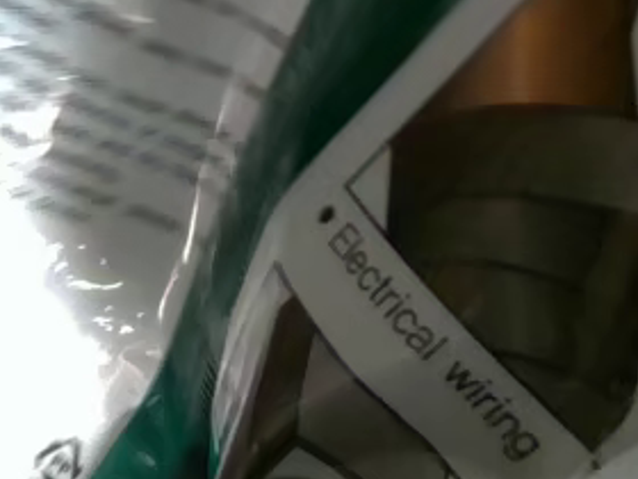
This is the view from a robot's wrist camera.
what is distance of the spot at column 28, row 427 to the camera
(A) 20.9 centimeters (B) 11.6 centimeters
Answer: B
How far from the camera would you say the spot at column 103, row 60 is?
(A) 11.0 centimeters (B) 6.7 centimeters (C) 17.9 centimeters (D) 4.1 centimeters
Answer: A
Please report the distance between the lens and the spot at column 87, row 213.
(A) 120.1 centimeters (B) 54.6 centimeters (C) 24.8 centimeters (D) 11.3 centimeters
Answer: D
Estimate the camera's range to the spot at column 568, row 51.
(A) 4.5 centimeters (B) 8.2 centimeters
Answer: B
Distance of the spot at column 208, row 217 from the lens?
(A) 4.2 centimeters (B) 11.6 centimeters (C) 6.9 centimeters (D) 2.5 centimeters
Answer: B
